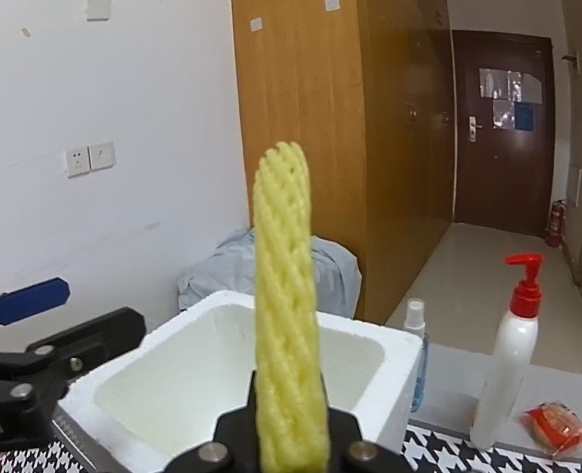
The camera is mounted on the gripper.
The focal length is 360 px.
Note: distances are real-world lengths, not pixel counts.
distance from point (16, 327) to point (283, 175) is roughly 1.12 metres
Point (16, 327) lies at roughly 0.83 metres from the camera.
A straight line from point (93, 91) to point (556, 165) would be 3.71 metres long.
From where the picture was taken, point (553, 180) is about 2.86 metres away.
